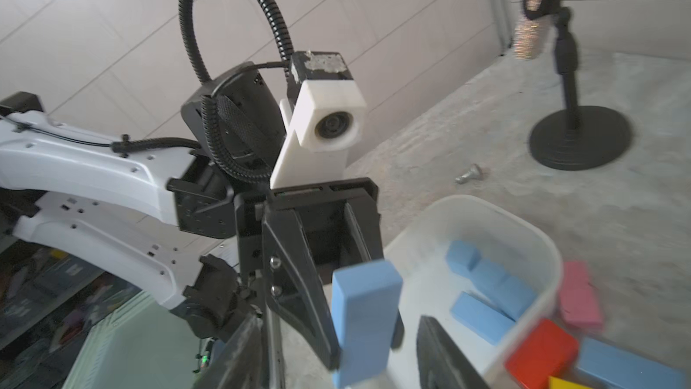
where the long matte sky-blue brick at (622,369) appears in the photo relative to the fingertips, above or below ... below
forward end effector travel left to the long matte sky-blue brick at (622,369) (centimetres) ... 9
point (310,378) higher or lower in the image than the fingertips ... lower
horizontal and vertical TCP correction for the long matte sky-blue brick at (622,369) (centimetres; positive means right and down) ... (+24, +16)
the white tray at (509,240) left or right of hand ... right
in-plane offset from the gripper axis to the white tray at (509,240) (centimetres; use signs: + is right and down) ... (+20, +15)
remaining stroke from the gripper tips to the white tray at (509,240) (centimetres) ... 22
